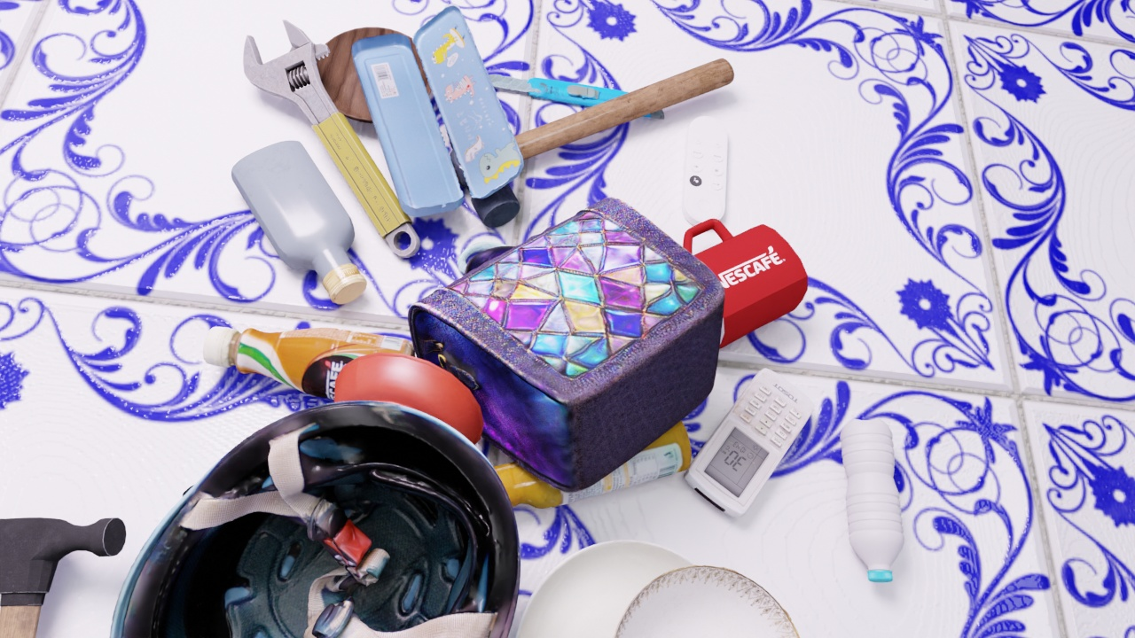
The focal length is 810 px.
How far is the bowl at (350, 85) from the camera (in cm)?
82.4
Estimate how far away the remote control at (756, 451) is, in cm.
71.8
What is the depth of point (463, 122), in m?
0.758
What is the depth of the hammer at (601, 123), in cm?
83.0
